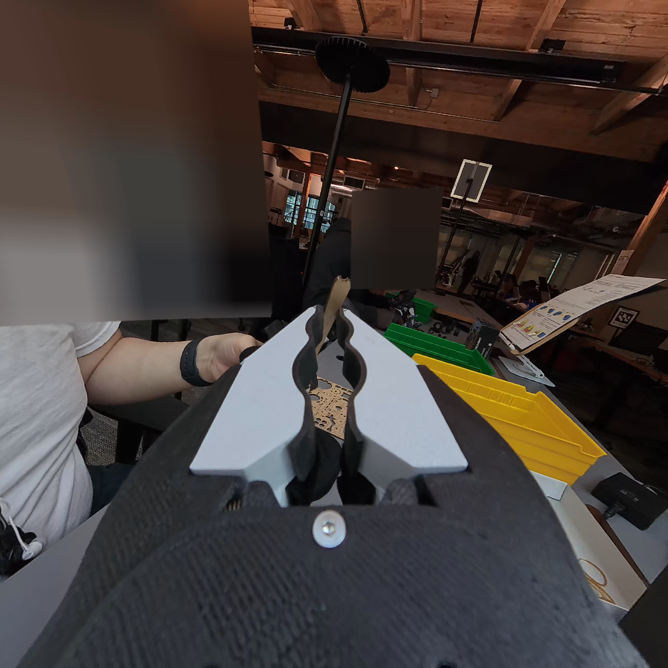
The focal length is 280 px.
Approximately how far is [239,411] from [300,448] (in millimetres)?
21

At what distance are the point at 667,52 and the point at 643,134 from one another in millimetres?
1207

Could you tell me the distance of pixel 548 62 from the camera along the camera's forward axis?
2.696 m

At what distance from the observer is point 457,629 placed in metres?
0.040

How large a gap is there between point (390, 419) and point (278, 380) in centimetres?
3.6

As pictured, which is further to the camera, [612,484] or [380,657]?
[612,484]

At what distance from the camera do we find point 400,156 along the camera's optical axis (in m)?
4.630

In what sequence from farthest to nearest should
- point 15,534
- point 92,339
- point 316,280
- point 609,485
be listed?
point 316,280 → point 609,485 → point 92,339 → point 15,534

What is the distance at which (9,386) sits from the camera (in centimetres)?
24.4

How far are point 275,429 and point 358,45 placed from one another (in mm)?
1853

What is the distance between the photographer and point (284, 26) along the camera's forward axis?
3513 mm

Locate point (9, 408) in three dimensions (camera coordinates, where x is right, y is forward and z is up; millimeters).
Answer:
(-284, 245, -66)

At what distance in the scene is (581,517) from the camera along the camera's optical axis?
1.317 ft

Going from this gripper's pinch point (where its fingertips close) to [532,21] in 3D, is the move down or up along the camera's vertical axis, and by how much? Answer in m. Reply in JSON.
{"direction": "up", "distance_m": 3.012}

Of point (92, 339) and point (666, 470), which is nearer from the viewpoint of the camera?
point (92, 339)

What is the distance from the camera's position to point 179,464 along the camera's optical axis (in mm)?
65

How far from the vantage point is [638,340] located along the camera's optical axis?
3.671m

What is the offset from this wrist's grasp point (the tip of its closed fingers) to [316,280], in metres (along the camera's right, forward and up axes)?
(-0.070, 0.982, 0.202)

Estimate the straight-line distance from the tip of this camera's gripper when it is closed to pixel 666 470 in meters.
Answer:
3.359

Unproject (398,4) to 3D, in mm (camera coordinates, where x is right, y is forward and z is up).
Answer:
(672, 2904, 3412)

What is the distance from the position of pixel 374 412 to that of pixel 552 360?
4.441 metres

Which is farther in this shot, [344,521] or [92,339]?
[92,339]

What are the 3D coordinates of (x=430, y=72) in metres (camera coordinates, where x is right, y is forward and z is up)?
(1.337, 3.881, 3.616)

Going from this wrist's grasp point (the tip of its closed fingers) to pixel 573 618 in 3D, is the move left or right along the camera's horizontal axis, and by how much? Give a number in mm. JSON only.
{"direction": "right", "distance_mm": 38}

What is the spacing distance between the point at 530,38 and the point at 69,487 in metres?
4.745

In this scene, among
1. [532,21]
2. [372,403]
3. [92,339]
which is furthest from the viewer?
[532,21]

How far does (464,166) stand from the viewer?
94.30 inches
